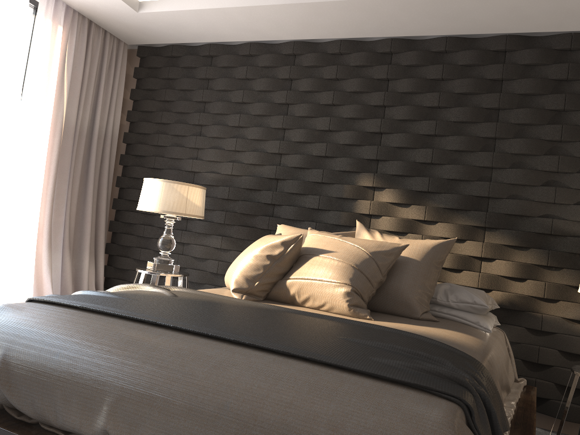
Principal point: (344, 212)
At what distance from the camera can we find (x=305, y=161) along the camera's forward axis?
3769 millimetres

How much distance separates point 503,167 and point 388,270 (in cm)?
117

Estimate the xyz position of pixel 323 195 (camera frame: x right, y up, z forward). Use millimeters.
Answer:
(-158, 130, 3730)

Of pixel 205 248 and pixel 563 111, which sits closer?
pixel 563 111

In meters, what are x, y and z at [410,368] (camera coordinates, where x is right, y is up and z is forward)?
(0.21, -0.49, 1.55)

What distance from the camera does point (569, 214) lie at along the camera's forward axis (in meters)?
3.09

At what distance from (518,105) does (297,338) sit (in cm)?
233

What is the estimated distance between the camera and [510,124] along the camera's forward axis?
327 centimetres

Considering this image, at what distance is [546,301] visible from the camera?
310 centimetres

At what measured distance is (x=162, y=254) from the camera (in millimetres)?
3537

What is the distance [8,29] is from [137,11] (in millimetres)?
870

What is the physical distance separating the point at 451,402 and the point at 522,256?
196 centimetres

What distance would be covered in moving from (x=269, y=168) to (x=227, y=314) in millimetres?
2056

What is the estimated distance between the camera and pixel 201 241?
13.4 ft

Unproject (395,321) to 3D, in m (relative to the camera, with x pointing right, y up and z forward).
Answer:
(0.25, -0.54, 2.45)

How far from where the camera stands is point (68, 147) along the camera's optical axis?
155 inches

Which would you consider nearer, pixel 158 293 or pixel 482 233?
pixel 158 293

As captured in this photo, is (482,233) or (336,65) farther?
(336,65)

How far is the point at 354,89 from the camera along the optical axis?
3.68 metres

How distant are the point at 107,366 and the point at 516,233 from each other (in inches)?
97.3

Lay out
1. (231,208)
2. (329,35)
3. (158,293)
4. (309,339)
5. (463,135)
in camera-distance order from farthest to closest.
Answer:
(231,208) → (329,35) → (463,135) → (158,293) → (309,339)

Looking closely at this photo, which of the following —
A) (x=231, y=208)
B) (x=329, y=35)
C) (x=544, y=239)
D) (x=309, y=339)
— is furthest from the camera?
(x=231, y=208)

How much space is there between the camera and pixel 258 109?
13.0ft
